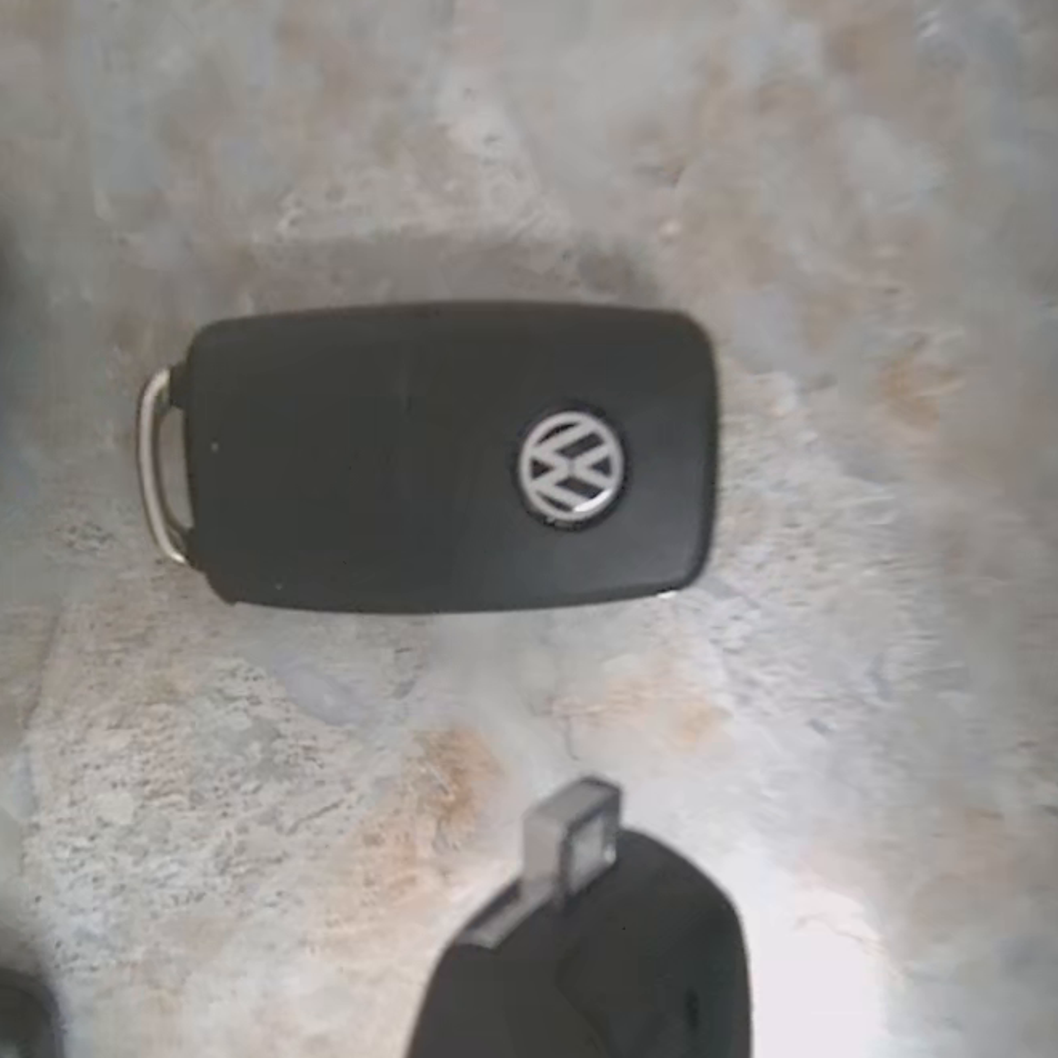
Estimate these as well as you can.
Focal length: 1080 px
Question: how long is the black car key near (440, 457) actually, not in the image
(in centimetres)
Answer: 7.0

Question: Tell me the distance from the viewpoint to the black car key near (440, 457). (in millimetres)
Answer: 120

